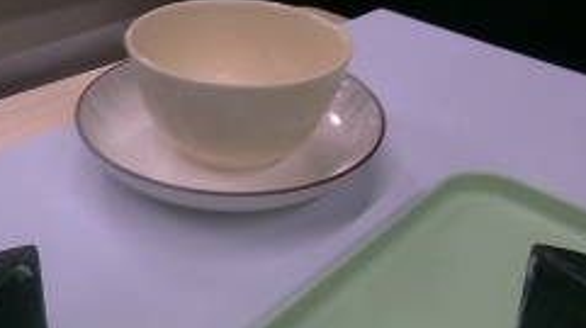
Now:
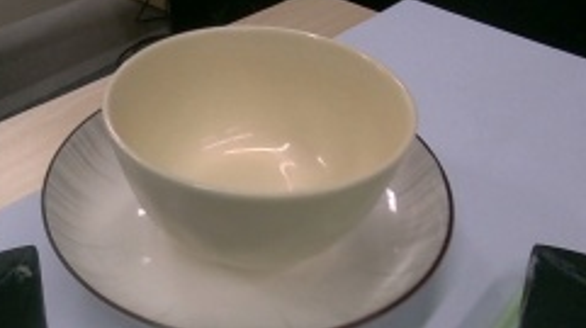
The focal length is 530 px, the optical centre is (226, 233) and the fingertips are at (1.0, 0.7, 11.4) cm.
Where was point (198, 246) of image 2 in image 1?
[196, 145]
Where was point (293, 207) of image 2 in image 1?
[265, 98]
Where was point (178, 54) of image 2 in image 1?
[183, 14]
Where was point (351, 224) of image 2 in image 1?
[305, 130]
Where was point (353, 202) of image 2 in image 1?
[307, 103]
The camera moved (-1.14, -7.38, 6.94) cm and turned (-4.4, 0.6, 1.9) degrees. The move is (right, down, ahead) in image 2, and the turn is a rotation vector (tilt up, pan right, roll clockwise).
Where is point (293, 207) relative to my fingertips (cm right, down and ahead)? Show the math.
Same point in image 1: (265, 98)
Lens distortion: small
Without the rotation = (265, 98) rotated by (4.4, -0.6, -1.9) degrees = (255, 53)
Shift in y = 53 - 207 = -154 px
Pixels from centre = 53 - 233 = -180 px
Depth = (focal length * move down - pixels from centre * move ahead) / shift = (530 * (-7.38) - (-180) * 6.94) / (-154) = (-3911.4 - (-1249.2)) / (-154) = -2662.2 / (-154) = 17.3 cm
Right of the camera = (x - centre x) * depth / focal length = (293 - 226) * 17.3 / 530 = 2.2 cm
Down from the camera = (y - centre y) * depth / focal length = (207 - 233) * 17.3 / 530 = -0.8 cm
From the fingertips = (right, down, depth) - fingertips = (2.2, -0.8, 17.3) - (1.0, 0.7, 11.4) = (1.2, -1.5, 5.9) cm
Would the fingertips close on that exact spot? no
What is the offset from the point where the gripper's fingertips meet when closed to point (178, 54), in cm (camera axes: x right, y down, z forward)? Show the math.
Same point in image 1: (183, 14)
Lens distortion: small
Without the rotation = (183, 14) rotated by (4.4, -0.6, -1.9) degrees = (168, -34)
Shift in y = -34 - 54 = -88 px
Pixels from centre = -34 - 233 = -267 px
Depth = (focal length * move down - pixels from centre * move ahead) / shift = (530 * (-7.38) - (-267) * 6.94) / (-88) = (-3911.4 - (-1852.98)) / (-88) = -2058.42 / (-88) = 23.4 cm
Right of the camera = (x - centre x) * depth / focal length = (178 - 226) * 23.4 / 530 = -2.1 cm
Down from the camera = (y - centre y) * depth / focal length = (54 - 233) * 23.4 / 530 = -7.9 cm
From the fingertips = (right, down, depth) - fingertips = (-2.1, -7.9, 23.4) - (1.0, 0.7, 11.4) = (-3.1, -8.6, 12.0) cm
Would the fingertips close on that exact spot? no
